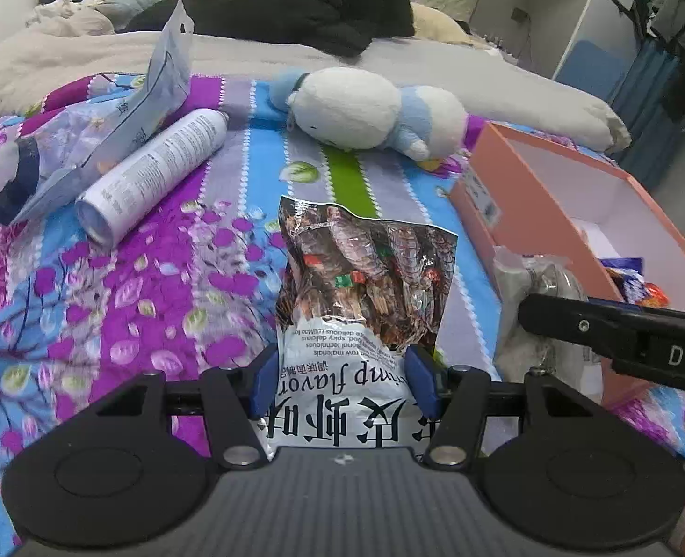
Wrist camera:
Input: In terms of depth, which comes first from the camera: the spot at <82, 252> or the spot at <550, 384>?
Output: the spot at <550, 384>
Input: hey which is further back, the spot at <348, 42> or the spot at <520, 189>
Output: the spot at <348, 42>
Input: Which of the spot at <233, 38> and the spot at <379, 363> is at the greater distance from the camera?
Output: the spot at <233, 38>
